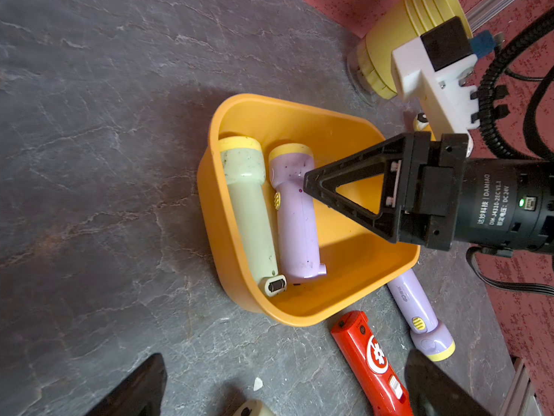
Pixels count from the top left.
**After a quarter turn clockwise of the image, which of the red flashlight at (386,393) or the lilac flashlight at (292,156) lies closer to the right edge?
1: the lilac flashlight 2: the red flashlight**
1

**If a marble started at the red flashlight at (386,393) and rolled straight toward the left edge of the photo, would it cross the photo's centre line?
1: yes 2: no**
1

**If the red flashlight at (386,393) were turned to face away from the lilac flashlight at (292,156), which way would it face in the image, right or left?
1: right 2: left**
1

